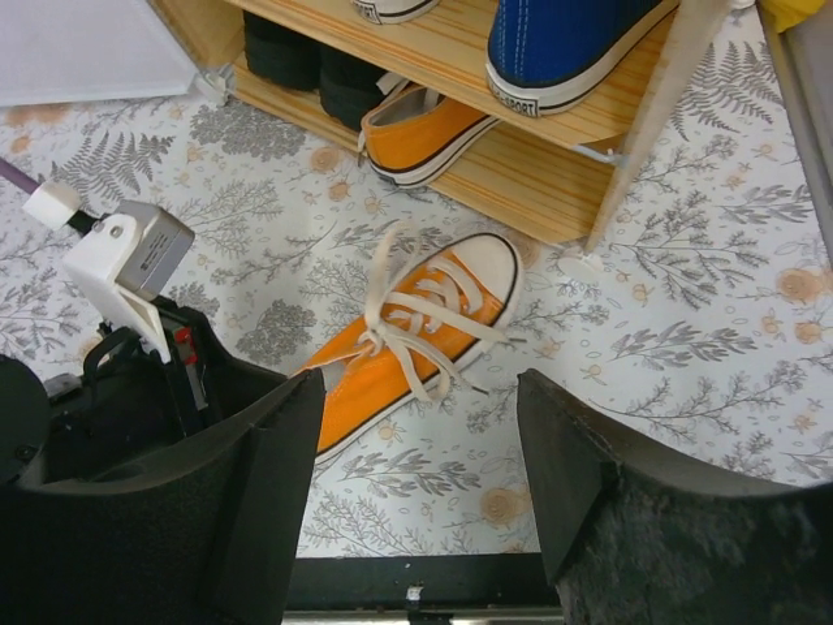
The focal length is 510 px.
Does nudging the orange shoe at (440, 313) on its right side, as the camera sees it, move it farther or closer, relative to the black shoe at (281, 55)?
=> Closer
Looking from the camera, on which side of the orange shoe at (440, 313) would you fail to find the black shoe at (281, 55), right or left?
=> Right
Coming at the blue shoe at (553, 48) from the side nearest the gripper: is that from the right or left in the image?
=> Left
